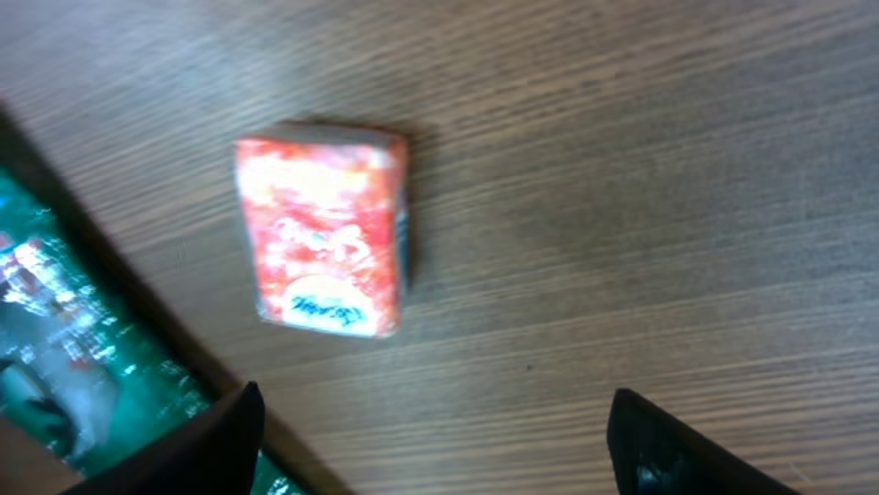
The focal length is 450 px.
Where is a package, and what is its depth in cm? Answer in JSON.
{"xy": [319, 172], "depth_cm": 14.4}
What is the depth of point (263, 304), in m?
0.176
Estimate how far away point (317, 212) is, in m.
0.151
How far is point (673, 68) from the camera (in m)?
0.140
